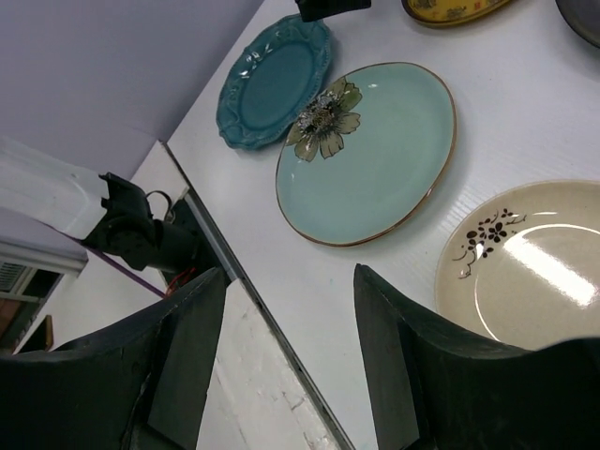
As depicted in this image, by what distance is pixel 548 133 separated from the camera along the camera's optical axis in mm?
278

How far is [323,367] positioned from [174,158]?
0.458m

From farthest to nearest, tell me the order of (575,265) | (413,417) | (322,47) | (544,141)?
(322,47) → (544,141) → (575,265) → (413,417)

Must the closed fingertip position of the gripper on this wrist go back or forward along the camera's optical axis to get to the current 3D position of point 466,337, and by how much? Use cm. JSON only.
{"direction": "back", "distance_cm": 7.1}

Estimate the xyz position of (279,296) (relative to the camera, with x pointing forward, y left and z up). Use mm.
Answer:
(394, 23, -73)

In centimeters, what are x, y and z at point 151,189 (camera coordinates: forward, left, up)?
(64.4, 26.2, 6.6)

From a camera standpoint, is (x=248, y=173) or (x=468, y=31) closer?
(x=468, y=31)

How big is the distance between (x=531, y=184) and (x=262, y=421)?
1.022 ft

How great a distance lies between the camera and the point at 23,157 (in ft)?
1.101

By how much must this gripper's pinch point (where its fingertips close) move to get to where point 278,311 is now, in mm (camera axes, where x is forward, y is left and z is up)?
(240, 19, -69)

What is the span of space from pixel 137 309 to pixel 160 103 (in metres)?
0.358

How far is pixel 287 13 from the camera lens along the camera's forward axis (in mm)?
557

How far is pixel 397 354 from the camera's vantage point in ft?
0.274

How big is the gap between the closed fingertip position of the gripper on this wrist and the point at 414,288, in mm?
188

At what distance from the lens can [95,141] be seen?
63.8 cm

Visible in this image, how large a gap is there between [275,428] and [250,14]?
633 millimetres

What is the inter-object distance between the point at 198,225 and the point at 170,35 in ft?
1.076

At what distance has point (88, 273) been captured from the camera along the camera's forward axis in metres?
0.716

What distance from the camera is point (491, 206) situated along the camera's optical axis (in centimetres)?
28.0

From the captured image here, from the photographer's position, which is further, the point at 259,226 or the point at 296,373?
the point at 259,226

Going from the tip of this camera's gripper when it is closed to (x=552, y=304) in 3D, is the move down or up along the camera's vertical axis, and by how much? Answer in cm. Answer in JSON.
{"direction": "down", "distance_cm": 3.2}

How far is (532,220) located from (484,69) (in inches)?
5.86

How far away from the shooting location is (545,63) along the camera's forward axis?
0.295m

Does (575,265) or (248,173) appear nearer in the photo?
(575,265)

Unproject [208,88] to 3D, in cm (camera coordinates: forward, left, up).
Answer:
(64.0, 16.2, 24.1)

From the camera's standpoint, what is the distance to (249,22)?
0.624 meters

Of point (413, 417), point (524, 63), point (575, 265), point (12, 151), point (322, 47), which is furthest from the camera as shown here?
point (322, 47)
